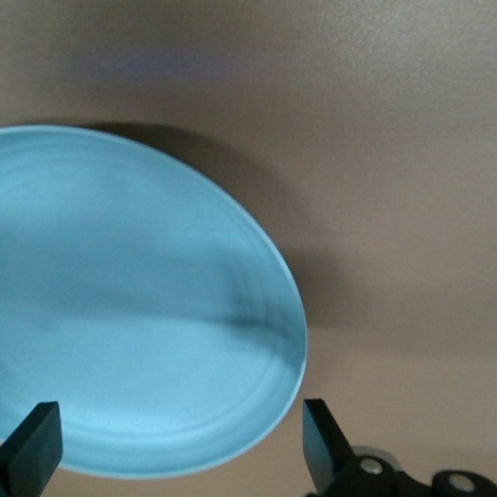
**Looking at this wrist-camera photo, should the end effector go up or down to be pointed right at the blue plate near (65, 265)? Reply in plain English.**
Move up in the image.

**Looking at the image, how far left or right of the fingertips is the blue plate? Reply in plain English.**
Should be 5.7 cm left.

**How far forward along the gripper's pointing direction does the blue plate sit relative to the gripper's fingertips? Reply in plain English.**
Roughly 3.4 cm ahead of the tips.

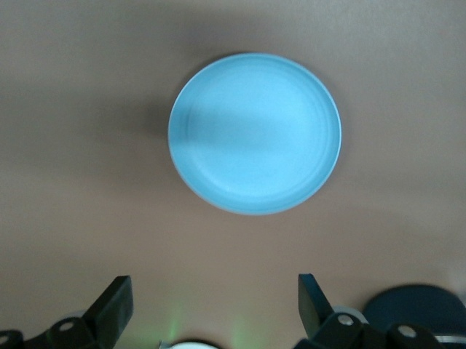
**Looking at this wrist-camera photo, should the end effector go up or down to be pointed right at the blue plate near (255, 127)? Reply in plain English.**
Move up in the image.

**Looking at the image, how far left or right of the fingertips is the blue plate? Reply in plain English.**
Should be 3.7 cm right.

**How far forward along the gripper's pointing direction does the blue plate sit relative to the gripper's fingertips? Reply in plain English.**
Roughly 18.5 cm ahead of the tips.

